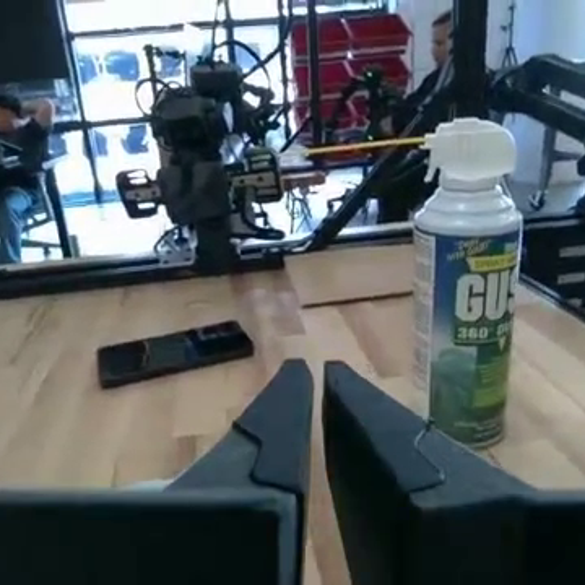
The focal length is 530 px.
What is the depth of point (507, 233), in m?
0.286
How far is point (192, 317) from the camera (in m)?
0.580
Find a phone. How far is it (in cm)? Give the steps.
Position in the image: (148, 358)
Opposite edges: (97, 369), (250, 337)
Span in the image = √((250 - 97)² + (369 - 337)²) = 156 px
Real span ≈ 14.4 cm
Distance from the camera = focal length · real span / span in the image = 530 · 14.4 / 156 = 48.9 cm
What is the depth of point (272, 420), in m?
0.076
